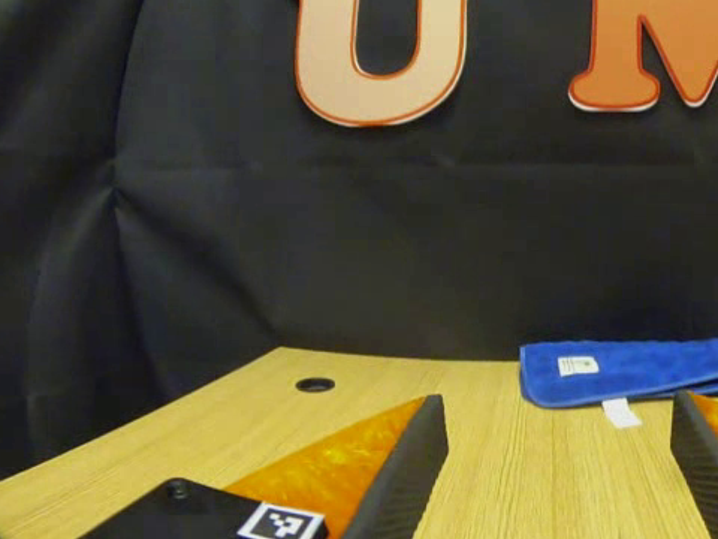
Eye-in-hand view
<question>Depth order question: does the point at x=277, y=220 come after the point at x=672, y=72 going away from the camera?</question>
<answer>Yes.</answer>
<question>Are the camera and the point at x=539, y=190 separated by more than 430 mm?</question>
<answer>Yes.</answer>
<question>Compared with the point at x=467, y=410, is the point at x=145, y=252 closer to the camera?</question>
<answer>No.</answer>
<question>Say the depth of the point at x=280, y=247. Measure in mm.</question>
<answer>I'd estimate 773 mm.</answer>
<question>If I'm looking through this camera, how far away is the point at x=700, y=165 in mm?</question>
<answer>Around 480 mm.</answer>
